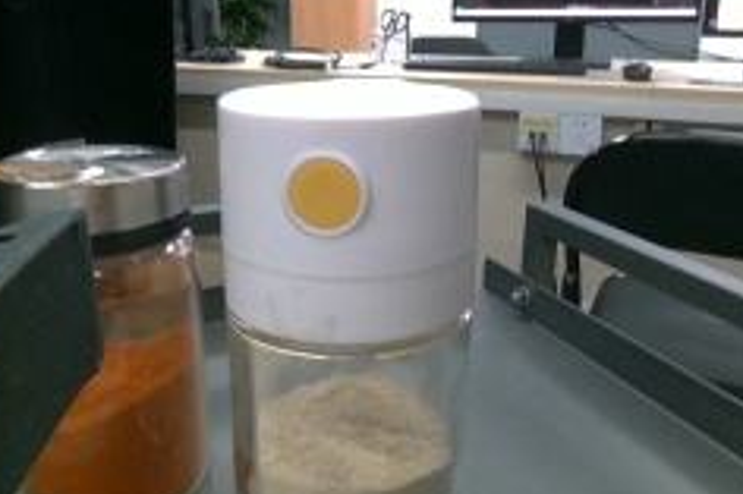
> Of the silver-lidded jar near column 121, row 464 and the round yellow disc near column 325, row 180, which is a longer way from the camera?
the silver-lidded jar
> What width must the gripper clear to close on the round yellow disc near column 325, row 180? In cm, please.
1.6 cm
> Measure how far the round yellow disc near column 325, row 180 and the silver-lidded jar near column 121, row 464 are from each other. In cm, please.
12.1 cm
